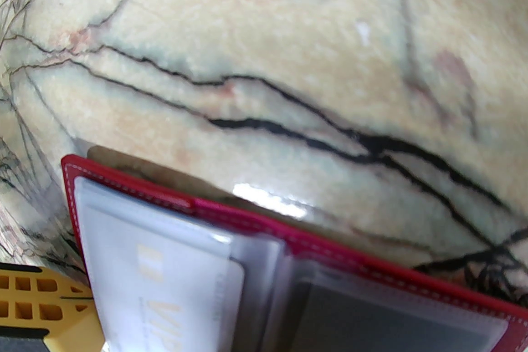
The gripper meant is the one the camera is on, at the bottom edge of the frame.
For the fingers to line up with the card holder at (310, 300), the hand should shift 16 millimetres right.
